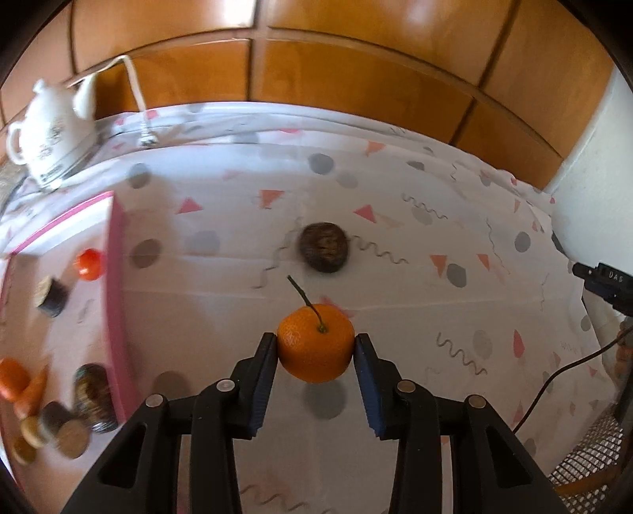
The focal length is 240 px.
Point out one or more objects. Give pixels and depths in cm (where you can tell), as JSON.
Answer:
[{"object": "white cord", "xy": [137, 91]}, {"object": "pink tray", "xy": [115, 301], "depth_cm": 13.5}, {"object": "patterned cloth", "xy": [415, 277], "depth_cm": 21.9}, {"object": "small tomato", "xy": [89, 264]}, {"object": "mesh basket", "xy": [590, 459]}, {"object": "white teapot", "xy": [50, 135]}]

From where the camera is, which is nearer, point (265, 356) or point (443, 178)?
point (265, 356)

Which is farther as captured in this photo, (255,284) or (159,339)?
(255,284)

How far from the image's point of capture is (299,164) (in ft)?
0.875

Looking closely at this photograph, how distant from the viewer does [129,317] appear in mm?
144

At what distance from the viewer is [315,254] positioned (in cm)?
18.5

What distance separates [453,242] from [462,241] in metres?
0.018

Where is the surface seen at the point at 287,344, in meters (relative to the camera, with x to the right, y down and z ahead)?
(-0.012, 0.031, 0.107)

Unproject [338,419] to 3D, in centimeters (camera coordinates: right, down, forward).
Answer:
(1.5, 9.5, 14.0)

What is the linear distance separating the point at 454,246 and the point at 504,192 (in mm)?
214

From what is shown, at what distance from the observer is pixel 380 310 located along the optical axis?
19.3 cm

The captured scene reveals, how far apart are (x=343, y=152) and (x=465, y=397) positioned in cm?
29.9

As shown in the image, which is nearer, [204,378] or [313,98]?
[204,378]

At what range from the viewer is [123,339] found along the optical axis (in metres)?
0.131

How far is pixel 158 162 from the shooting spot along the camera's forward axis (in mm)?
214

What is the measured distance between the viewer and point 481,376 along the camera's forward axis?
0.563 feet

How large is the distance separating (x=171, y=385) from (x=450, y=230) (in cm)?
32.8

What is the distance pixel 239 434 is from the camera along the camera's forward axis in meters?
0.060
